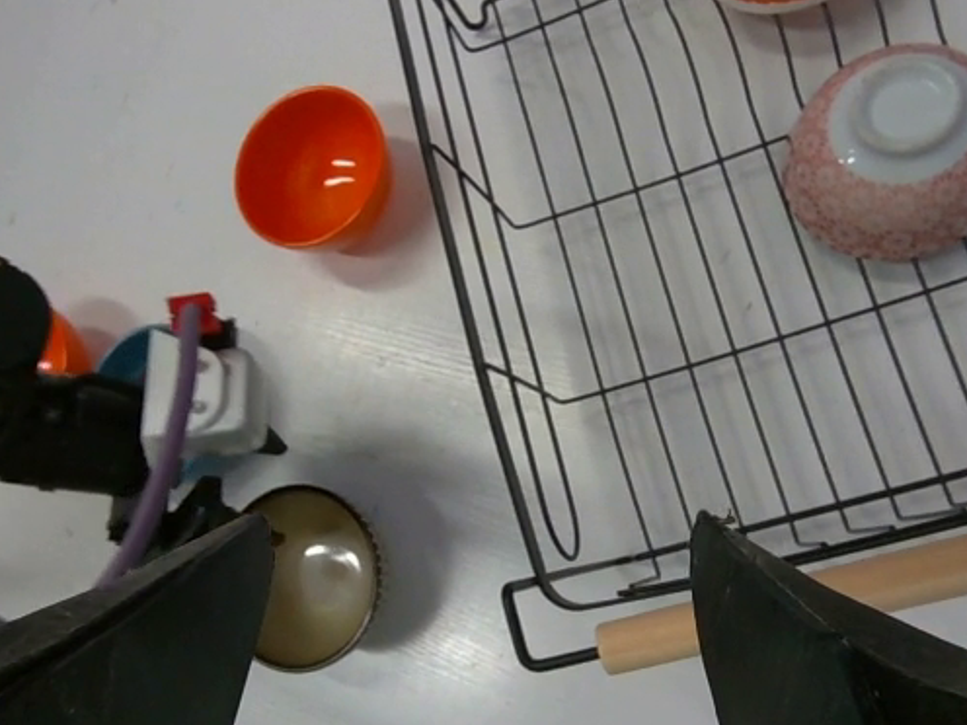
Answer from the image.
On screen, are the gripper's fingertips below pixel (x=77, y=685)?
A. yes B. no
B
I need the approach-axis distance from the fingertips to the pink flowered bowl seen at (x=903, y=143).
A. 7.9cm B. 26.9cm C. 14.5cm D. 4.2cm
B
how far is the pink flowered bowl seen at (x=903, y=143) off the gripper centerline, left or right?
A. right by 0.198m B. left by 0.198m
A
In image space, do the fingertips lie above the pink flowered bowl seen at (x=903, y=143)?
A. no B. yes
A
